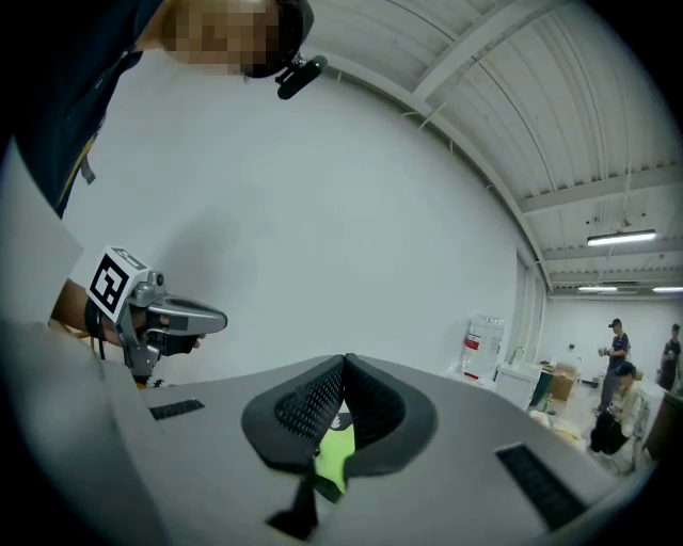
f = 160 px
camera-to-spot at pixel (369, 175) distance - 80.3 centimetres.
the spot at pixel (317, 211) depth (from camera) - 68.8 centimetres.
depth of the spot at pixel (417, 353) - 87.2 centimetres.
the spot at pixel (458, 174) camera range - 118.0 centimetres.
deeper object, the spot at pixel (446, 241) vs the spot at pixel (244, 289) - The spot at pixel (446, 241).
the spot at pixel (268, 144) z distance from camera - 60.7 centimetres.
straight-line distance the spot at pixel (268, 144) to the spot at pixel (244, 289) - 68.6 centimetres.
